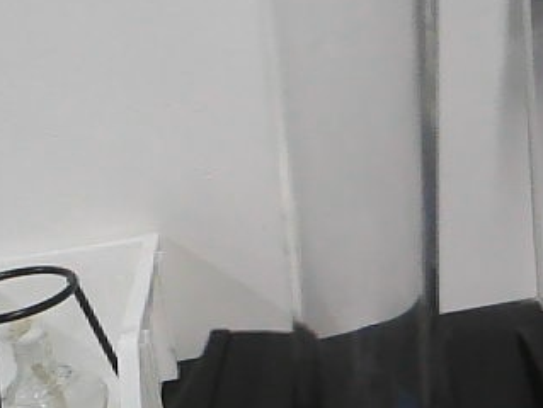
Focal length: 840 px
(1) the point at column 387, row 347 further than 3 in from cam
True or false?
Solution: true
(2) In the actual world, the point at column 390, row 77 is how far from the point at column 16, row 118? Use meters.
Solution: approx. 0.595 m
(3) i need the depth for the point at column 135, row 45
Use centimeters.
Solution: approx. 63.9 cm
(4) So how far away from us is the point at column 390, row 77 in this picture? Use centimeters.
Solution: approx. 9.2 cm
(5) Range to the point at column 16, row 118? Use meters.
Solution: approx. 0.650 m
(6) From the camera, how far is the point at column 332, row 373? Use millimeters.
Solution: approx. 102 mm
